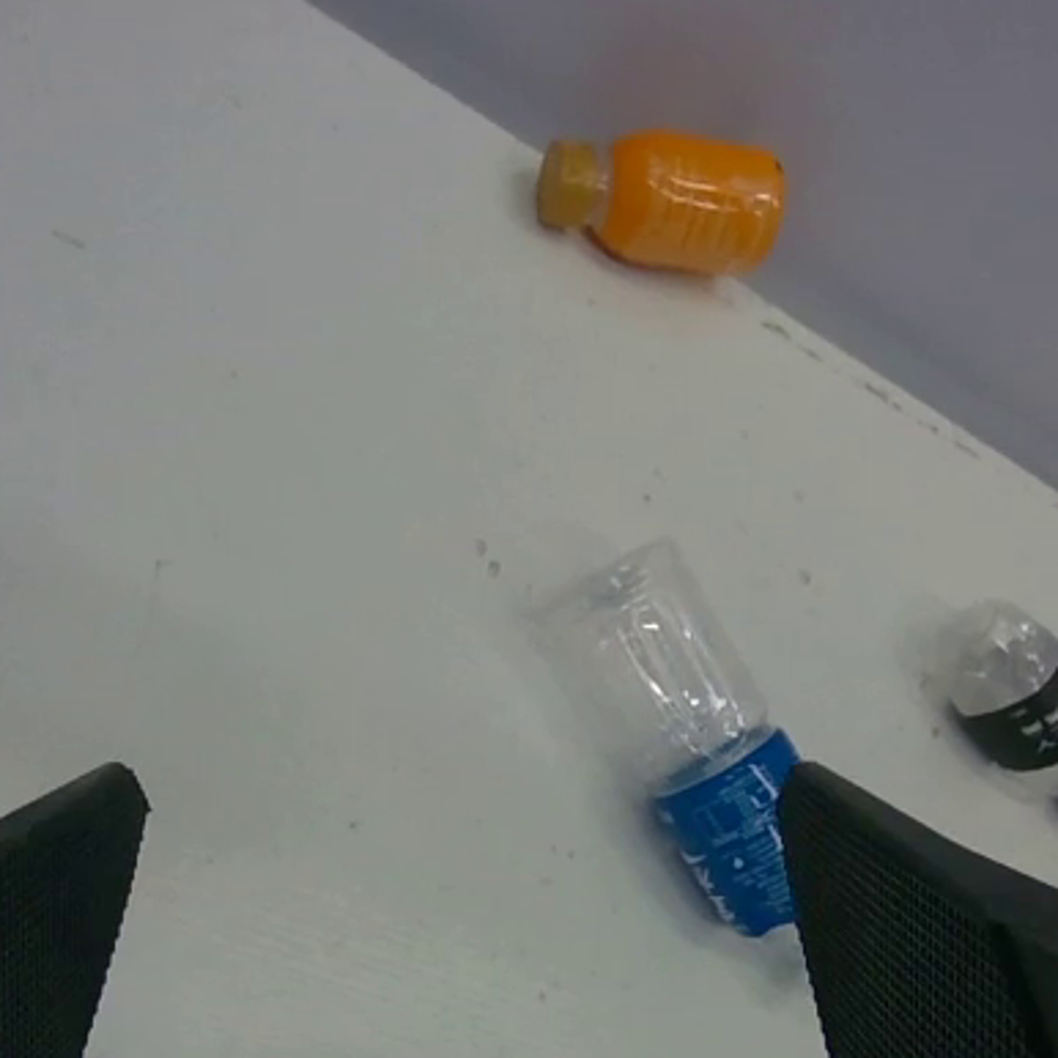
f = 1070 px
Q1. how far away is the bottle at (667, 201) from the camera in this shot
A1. about 20.6 inches

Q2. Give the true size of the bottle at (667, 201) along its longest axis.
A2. about 4.8 inches

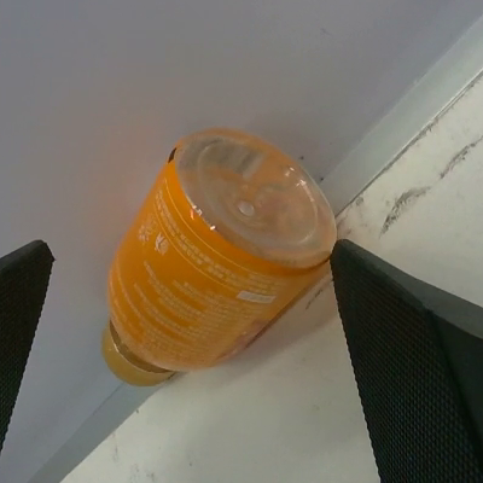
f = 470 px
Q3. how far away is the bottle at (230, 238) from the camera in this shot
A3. about 5.2 inches

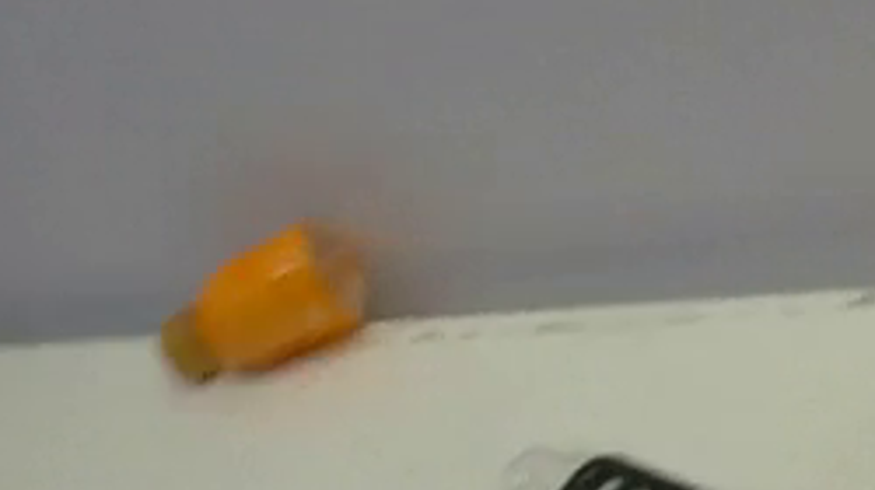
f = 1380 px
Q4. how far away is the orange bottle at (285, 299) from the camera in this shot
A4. about 29.8 inches

